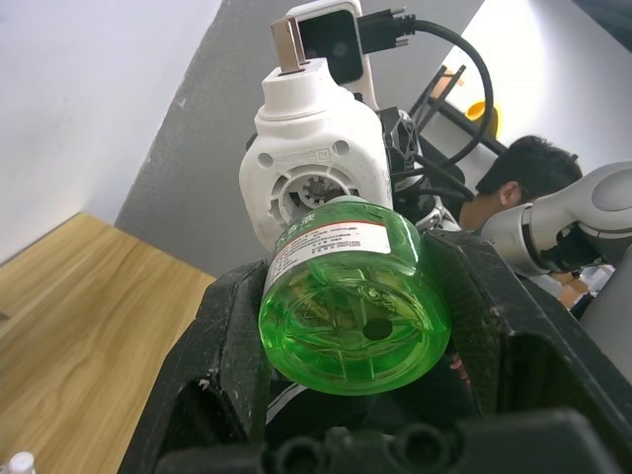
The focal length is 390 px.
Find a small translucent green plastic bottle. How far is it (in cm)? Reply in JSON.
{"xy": [354, 321], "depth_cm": 9.1}
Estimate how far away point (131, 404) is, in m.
0.307
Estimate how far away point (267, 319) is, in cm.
8.8
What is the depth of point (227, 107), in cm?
55.8
